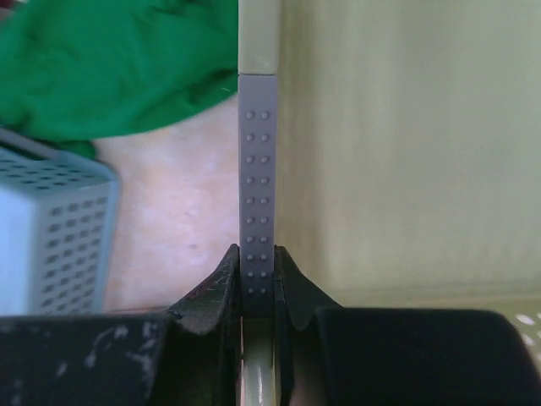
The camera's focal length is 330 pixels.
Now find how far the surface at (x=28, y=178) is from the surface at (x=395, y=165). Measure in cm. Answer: 28.2 centimeters
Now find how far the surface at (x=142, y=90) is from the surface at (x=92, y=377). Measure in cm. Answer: 27.4 centimeters
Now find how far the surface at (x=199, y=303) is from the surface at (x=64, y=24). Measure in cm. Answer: 28.2 centimeters
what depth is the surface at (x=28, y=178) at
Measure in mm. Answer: 256 millimeters
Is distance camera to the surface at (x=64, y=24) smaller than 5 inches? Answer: nope
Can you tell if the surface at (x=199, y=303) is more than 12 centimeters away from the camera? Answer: nope
